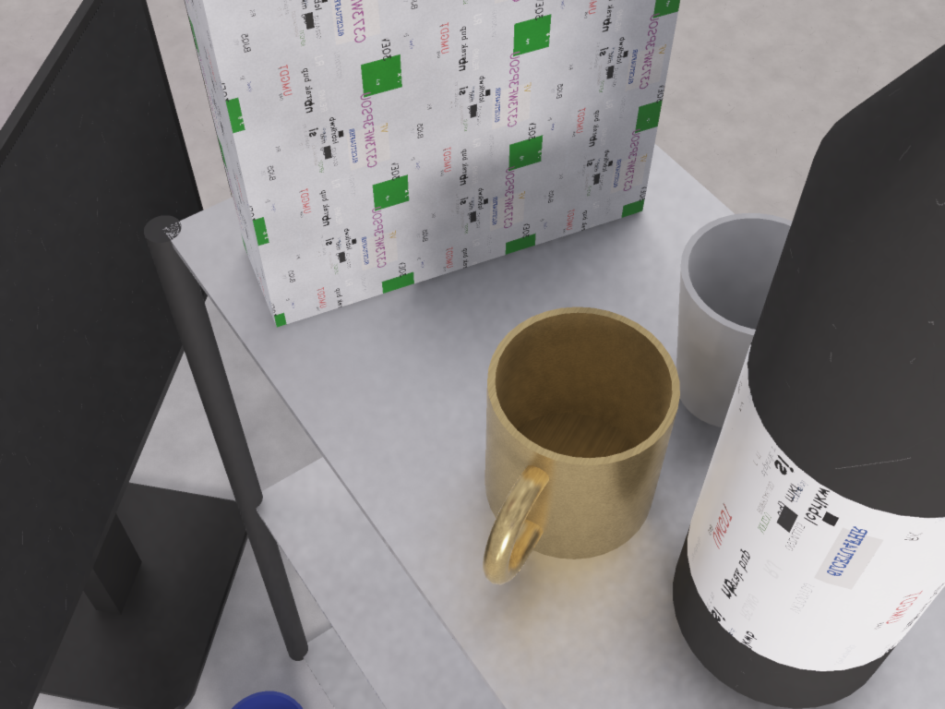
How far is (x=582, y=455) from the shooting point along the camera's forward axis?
0.497m

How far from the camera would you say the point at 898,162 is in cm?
25.1

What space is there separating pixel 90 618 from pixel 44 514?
242mm

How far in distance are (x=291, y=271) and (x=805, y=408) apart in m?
0.280

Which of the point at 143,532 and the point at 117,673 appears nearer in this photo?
the point at 117,673

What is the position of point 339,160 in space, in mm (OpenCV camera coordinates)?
(-56, -82, 476)

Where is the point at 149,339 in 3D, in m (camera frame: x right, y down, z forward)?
(-0.287, -0.014, 0.997)

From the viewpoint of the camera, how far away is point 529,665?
44.4 centimetres

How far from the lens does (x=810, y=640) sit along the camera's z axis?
1.256ft

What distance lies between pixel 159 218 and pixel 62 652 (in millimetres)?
604

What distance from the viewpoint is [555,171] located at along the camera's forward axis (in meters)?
0.537

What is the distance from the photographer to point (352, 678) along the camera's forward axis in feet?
3.363

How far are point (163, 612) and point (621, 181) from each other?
0.697 m

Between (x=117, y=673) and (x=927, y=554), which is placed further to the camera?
(x=117, y=673)

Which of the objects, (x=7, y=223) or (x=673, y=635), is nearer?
(x=673, y=635)

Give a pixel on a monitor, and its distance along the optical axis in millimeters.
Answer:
(97, 386), 907 millimeters

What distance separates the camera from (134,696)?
3.312 feet

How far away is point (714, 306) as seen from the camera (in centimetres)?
51.2
